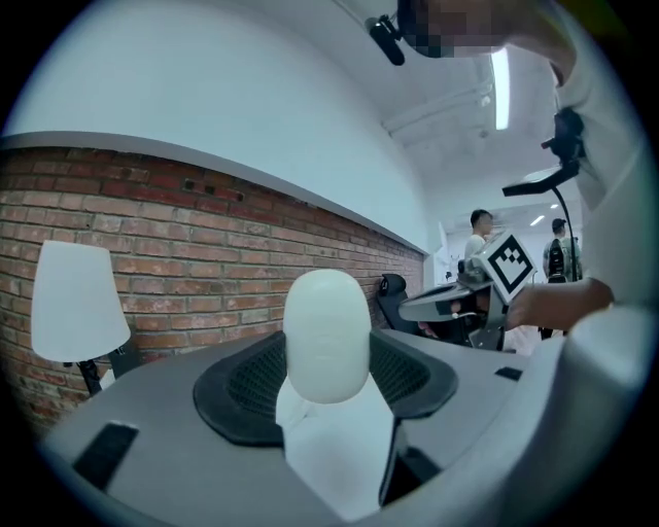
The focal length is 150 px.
lens-to-spot at (332, 354) distance (cm): 8.6
nearer of the spot at (404, 234) and the spot at (261, 148): spot at (261, 148)
depth to the spot at (436, 146) (cm): 202.6
nearer item, the spot at (413, 247) vs the spot at (345, 143): spot at (345, 143)
